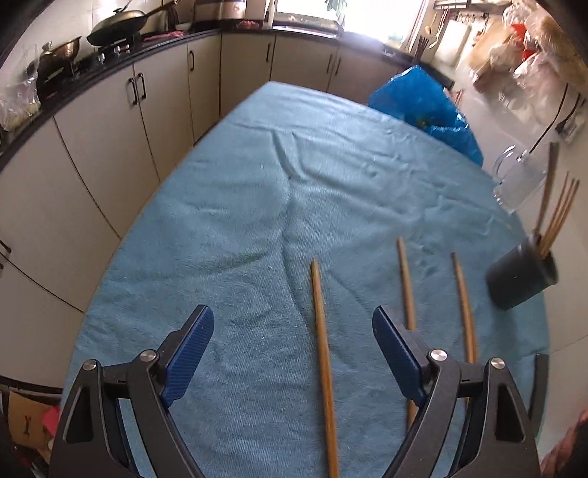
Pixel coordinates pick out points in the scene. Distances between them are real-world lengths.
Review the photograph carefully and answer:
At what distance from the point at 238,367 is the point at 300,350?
4.9cm

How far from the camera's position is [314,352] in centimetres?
16.2

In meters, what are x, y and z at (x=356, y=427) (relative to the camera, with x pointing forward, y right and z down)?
(0.130, 0.050, 0.148)

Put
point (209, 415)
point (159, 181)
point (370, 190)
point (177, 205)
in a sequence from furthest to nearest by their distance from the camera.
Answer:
point (159, 181) > point (370, 190) > point (177, 205) > point (209, 415)

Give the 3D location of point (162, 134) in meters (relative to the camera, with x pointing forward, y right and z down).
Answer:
(0.937, -0.662, -0.532)

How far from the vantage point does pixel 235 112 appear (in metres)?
0.332

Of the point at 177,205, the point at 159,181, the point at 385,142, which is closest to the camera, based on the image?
the point at 177,205

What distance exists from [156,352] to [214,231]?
0.147 m

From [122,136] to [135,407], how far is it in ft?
3.321

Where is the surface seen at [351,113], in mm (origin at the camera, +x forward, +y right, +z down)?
(407, 117, -256)

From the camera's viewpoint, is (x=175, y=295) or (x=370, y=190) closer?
(x=175, y=295)

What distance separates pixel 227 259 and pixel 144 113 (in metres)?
0.991

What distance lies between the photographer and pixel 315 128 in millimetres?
341

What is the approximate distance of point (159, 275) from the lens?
0.557 ft

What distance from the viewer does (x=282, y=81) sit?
3.953 feet

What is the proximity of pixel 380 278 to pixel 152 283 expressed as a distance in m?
0.209

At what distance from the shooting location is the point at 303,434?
0.123m

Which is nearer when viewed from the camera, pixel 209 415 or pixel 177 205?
pixel 209 415

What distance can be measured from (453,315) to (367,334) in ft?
0.381

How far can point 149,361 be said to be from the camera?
6.3cm

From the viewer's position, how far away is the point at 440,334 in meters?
0.186

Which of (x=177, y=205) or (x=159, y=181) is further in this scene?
(x=159, y=181)

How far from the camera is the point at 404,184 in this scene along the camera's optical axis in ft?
0.998
